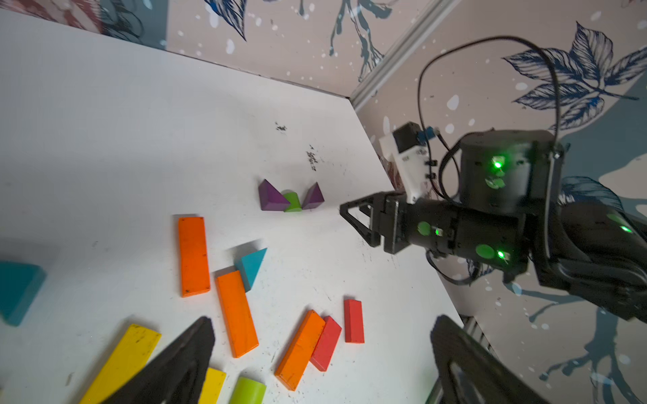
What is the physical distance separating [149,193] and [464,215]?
37.4cm

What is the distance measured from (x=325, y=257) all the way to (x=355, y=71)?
1.868 ft

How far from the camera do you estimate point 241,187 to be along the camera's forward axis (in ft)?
1.223

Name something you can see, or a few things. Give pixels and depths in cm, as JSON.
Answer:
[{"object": "red block", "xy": [326, 343], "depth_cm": 32.9}, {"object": "free orange bar", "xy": [194, 257], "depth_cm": 27.5}, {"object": "teal triangle", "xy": [252, 265], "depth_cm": 29.8}]

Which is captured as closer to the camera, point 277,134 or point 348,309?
point 348,309

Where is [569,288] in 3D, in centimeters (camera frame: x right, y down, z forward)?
(20.1, 6.9, 18.4)

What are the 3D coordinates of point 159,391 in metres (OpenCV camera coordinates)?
(-0.047, 0.052, 0.065)

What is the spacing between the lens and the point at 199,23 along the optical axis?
1.378ft

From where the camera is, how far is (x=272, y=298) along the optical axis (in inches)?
12.78

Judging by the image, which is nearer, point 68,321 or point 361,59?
point 68,321

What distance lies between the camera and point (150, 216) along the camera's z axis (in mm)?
279

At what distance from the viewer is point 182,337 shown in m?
0.080

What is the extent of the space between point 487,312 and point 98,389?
2.528 feet

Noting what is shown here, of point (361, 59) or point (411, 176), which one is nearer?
point (411, 176)

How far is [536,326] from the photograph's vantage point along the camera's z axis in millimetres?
537

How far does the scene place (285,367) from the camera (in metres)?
0.285

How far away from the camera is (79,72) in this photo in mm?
301

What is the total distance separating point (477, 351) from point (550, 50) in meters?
0.650
